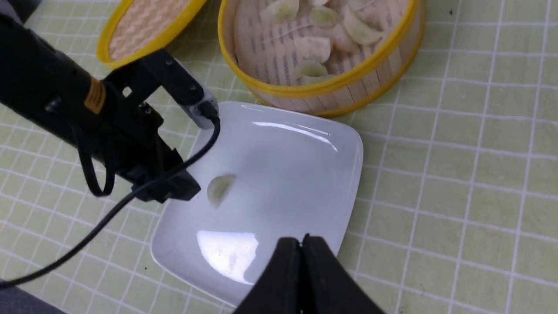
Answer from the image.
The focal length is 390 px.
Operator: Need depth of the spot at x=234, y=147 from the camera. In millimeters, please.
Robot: Looks like 532mm.
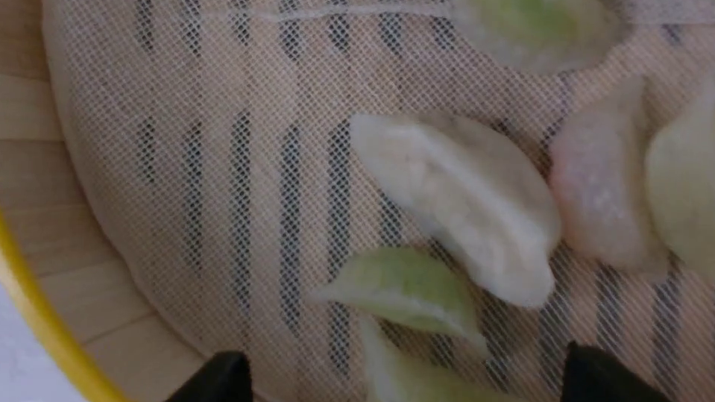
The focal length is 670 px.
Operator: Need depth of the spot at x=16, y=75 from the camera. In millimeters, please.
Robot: Looks like 164mm.
